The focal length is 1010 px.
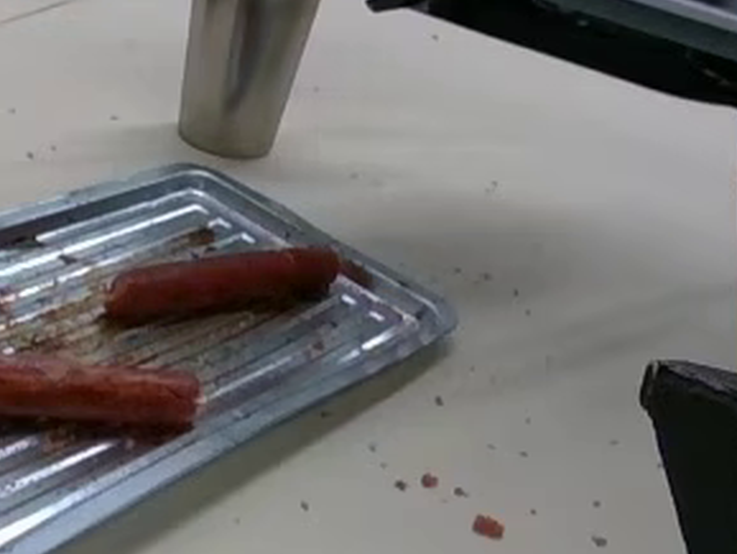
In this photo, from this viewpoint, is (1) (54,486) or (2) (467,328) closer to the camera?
(1) (54,486)

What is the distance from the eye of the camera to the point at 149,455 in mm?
259

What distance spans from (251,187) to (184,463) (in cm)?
20.6

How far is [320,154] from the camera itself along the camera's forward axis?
49.3 cm

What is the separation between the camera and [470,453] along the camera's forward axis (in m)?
0.312

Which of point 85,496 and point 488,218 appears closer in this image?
point 85,496

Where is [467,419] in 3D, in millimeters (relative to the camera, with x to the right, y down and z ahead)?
(31, 46, 327)

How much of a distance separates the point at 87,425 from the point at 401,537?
3.55 inches

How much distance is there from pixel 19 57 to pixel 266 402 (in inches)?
11.83

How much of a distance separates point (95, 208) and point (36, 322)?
0.079m

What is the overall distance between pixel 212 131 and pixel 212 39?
4.1cm

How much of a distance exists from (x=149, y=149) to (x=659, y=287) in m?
0.232

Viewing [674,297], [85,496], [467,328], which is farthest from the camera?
[674,297]

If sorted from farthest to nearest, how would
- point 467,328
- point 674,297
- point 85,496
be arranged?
point 674,297, point 467,328, point 85,496

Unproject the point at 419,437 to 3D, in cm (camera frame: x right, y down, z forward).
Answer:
(1.5, 5.0, 31.2)

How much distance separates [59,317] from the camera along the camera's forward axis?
31.0 centimetres

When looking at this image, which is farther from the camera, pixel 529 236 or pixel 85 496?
pixel 529 236

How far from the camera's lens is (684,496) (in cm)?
10.1

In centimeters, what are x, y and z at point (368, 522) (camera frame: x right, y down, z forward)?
(-0.1, 6.7, 27.3)

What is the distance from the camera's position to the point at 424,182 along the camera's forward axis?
49.2cm

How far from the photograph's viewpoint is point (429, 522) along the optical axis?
0.280 m

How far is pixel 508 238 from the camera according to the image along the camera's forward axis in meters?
0.457

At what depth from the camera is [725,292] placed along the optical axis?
0.465 metres
